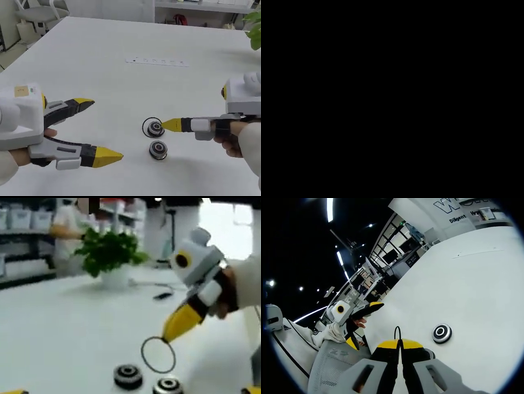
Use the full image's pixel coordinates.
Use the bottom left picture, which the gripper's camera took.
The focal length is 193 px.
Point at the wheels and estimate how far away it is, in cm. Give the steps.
Pixel: (128, 376)
Endpoints: (113, 377), (142, 377)
Apparent size = 142 - 113 = 29 px
True size ~ 4.1 cm
Depth = focal length * true size / apparent size = 193 * 4.1 / 29 = 27.3 cm
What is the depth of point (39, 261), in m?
2.483
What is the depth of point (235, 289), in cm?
28.2
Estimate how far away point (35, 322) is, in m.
0.492
